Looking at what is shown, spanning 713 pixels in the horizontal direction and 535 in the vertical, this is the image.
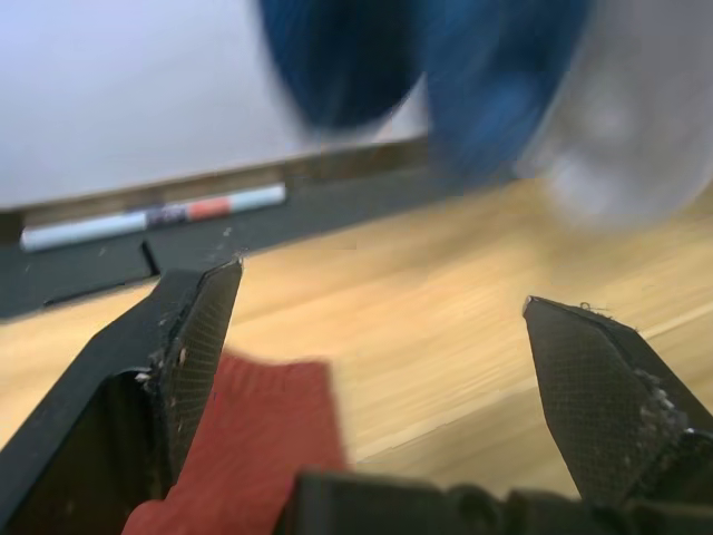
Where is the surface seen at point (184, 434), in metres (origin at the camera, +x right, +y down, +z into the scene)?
(-0.028, 0.028, 0.073)

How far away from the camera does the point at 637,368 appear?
0.071 metres

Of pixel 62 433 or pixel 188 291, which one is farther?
pixel 188 291

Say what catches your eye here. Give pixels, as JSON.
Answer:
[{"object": "red sock", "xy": [256, 446]}]

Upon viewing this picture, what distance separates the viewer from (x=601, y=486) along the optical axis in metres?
0.075

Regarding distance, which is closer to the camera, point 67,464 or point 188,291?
point 67,464

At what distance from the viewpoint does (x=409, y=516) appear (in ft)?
0.162

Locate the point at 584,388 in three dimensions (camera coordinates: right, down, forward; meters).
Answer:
(0.043, 0.023, 0.082)

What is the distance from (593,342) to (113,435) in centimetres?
8.1

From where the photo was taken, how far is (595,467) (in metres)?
0.077

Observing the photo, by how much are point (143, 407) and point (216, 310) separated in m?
0.027

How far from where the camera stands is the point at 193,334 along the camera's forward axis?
73 millimetres

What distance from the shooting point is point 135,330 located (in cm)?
6.7

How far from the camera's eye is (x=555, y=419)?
9.2 centimetres

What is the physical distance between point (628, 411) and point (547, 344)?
2.8 cm

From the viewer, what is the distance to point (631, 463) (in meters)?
0.069
